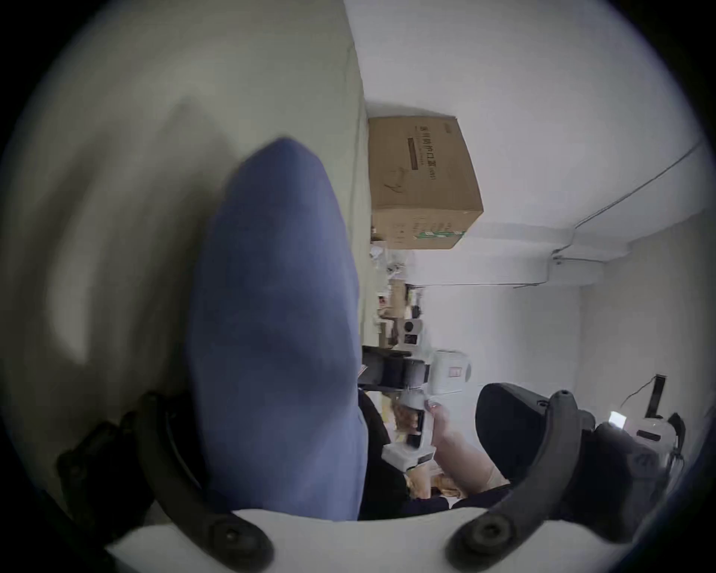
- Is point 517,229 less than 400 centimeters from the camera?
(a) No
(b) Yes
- b
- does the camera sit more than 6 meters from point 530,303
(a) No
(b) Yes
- a
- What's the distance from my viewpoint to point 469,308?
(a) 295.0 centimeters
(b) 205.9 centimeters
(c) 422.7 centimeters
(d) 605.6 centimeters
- a
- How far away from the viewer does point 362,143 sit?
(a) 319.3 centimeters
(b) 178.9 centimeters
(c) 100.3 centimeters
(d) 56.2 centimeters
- d
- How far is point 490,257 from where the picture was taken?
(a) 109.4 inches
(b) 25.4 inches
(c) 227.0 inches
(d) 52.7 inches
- a
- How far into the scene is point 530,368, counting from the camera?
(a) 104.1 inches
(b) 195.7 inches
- a
